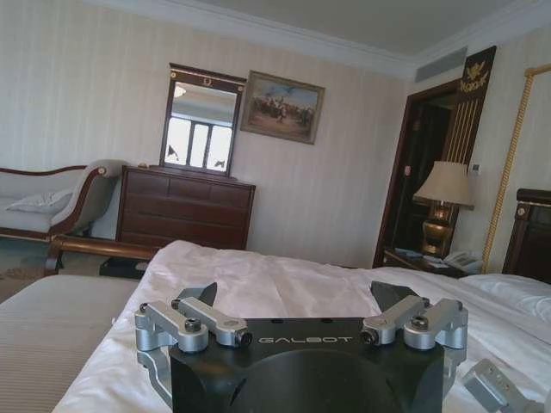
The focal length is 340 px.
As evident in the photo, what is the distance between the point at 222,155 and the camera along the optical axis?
3477mm

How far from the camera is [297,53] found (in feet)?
11.437

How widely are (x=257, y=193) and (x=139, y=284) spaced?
2.584 m

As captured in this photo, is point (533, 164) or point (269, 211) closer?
point (533, 164)

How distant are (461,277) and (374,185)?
184.9 centimetres

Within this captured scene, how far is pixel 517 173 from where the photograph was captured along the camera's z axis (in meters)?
2.260

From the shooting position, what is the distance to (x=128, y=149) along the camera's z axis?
333.4cm

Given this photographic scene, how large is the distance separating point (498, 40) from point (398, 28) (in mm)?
849

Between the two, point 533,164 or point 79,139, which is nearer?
point 533,164

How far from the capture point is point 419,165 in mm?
3659

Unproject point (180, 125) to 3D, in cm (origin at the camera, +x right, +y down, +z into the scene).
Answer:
(-95.6, -84.9, 335.2)

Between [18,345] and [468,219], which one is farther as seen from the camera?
[468,219]

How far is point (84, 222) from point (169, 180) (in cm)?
78.2

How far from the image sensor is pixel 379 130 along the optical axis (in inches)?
148.23

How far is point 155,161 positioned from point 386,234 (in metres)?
2.616

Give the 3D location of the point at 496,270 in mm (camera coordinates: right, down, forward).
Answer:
(1501, 409, 2303)

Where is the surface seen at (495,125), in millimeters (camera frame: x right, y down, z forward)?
(1625, -638, 2502)

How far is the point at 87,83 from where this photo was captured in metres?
3.186

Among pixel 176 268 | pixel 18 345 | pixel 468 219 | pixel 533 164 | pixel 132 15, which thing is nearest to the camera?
pixel 18 345

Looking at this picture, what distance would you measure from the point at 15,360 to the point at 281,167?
2.972m

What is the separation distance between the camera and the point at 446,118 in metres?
3.496

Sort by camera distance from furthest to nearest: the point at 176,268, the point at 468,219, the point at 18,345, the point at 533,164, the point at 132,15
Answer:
the point at 132,15, the point at 468,219, the point at 533,164, the point at 176,268, the point at 18,345

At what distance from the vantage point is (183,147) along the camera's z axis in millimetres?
3394
